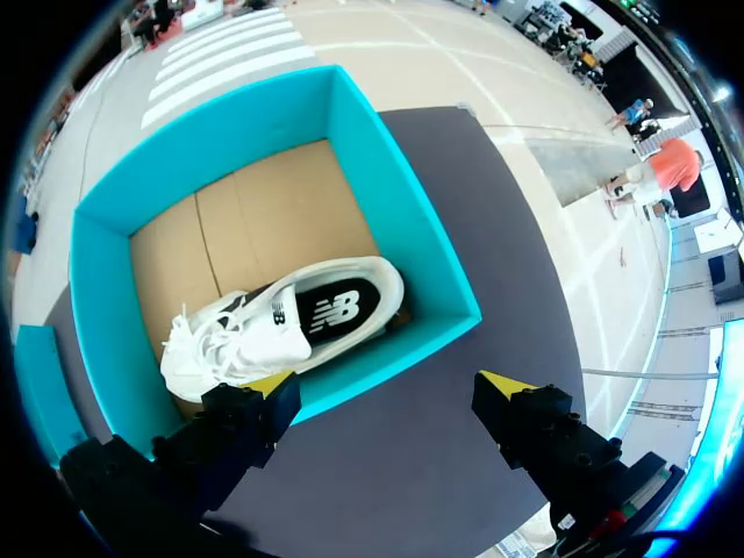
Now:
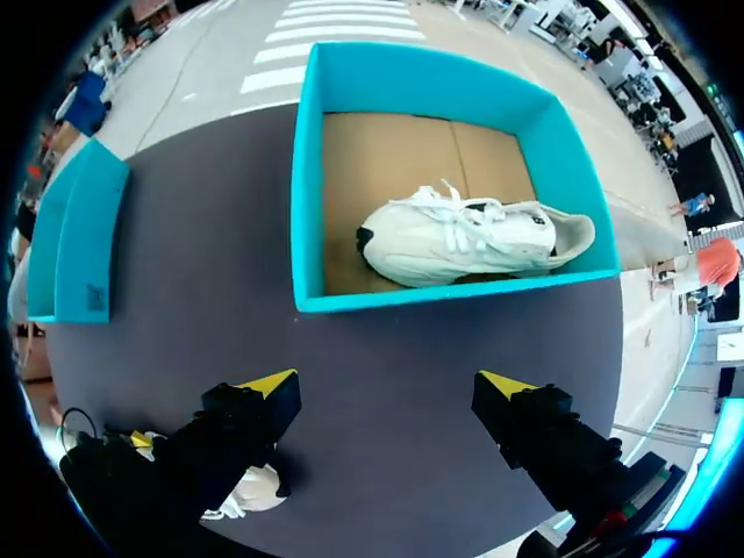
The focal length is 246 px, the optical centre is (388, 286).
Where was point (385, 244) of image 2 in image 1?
[174, 386]
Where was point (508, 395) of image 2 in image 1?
on the gripper
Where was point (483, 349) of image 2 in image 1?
[331, 427]
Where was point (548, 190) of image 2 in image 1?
[370, 205]
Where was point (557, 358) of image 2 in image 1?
[452, 401]
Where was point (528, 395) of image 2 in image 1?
on the gripper
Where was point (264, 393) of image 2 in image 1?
on the gripper
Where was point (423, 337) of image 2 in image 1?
hidden
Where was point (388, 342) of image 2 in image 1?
hidden
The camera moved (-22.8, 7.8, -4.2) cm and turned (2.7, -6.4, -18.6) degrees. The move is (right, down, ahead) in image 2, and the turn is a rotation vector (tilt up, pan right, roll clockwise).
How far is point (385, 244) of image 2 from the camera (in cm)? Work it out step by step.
In image 1: (174, 386)
Lens distortion: too large to triangulate
Depth ≈ 23.3 cm
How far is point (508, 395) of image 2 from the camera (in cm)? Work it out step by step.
In image 1: it moves with the camera, so can't triangulate
Depth ≈ 7.7 cm
